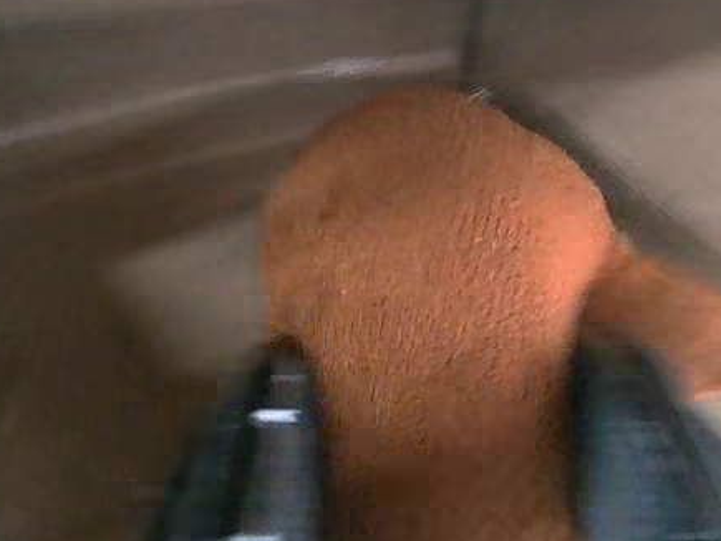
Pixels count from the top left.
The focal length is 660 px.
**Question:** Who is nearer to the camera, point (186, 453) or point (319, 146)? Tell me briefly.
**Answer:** That's point (186, 453).

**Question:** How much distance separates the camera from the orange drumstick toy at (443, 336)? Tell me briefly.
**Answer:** 8.6cm or so.

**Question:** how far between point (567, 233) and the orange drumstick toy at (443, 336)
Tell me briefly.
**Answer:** Straight line: 2.4cm.

